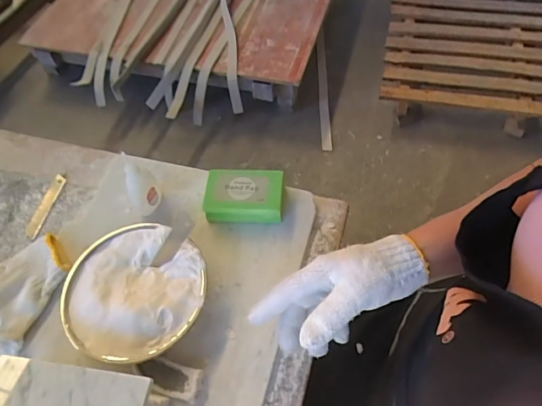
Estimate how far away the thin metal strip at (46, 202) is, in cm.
57.4
